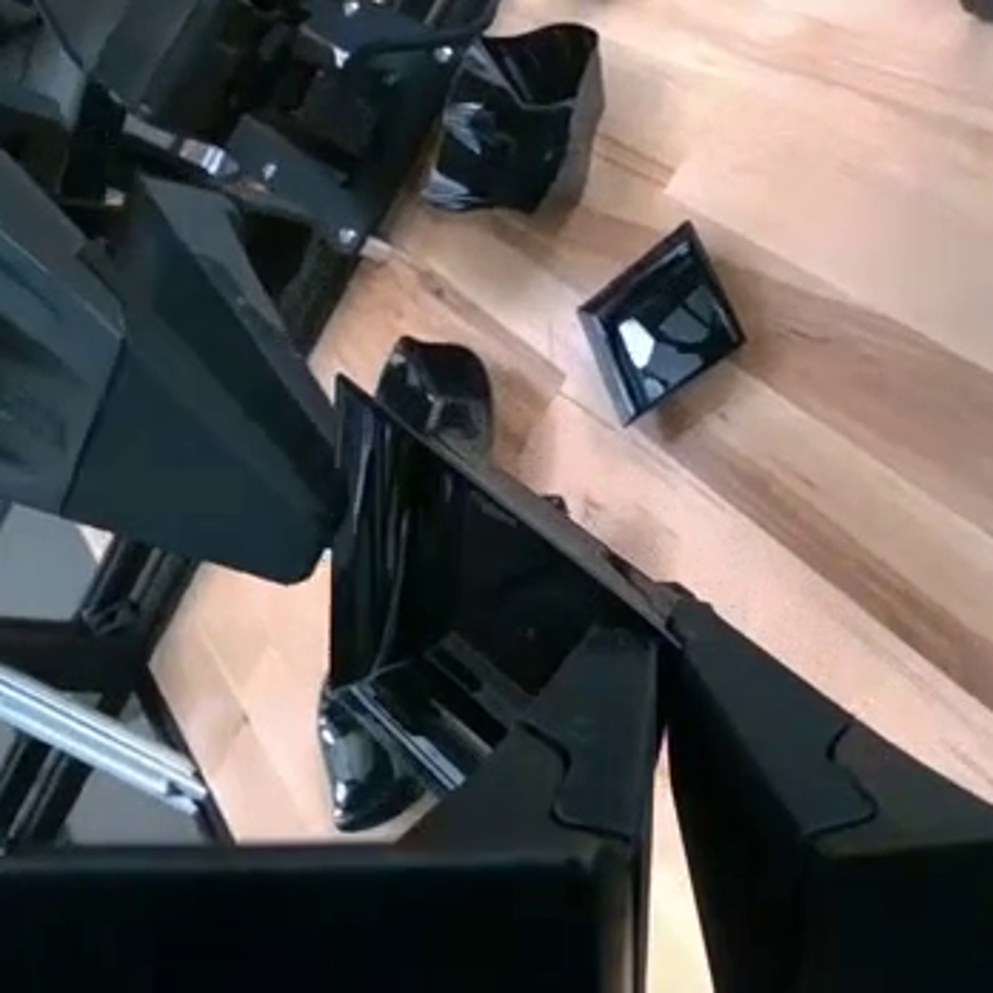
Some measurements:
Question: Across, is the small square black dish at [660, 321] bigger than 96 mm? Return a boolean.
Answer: False

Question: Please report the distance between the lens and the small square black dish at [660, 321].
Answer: The depth is 37.4 cm.

